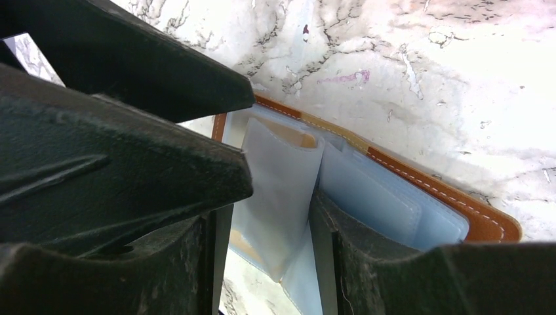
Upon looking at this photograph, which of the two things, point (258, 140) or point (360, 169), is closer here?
point (360, 169)

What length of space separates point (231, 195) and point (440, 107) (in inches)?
3.54

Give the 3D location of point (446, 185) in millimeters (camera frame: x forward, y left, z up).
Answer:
(113, -67, -11)

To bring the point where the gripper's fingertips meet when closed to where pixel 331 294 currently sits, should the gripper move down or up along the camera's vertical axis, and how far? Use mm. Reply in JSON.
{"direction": "down", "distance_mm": 22}

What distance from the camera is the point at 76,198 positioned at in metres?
0.070

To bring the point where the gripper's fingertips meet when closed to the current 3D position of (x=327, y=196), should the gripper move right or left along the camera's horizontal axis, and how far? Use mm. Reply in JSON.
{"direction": "right", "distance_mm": 28}

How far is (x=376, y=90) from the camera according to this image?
12.6cm

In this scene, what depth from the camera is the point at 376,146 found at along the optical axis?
5.12 inches

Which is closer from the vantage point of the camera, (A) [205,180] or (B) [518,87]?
(A) [205,180]

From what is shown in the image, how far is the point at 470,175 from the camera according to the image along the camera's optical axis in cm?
11.0

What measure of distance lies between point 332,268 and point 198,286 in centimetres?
4.3

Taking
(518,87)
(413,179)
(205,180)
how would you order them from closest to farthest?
(205,180), (518,87), (413,179)

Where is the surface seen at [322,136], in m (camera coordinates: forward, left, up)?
(0.139, -0.021, 0.011)

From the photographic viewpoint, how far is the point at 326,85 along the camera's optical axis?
140mm

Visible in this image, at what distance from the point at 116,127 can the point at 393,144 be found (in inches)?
4.22

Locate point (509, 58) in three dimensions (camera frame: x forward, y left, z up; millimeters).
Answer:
(98, -80, 35)

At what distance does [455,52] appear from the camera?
10.7cm

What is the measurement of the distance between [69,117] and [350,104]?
109mm

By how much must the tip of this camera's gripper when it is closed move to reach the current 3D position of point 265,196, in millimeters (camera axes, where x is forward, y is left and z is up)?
(-1, 2, -1)

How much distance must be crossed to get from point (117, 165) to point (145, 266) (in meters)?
0.025

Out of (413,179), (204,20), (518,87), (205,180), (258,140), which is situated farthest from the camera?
(204,20)

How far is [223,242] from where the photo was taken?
12.5cm

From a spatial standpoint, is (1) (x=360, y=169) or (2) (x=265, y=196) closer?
(1) (x=360, y=169)

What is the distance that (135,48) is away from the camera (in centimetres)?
11.1

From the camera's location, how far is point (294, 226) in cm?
14.4

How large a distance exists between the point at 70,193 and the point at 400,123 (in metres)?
0.119

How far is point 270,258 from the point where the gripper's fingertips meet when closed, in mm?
40
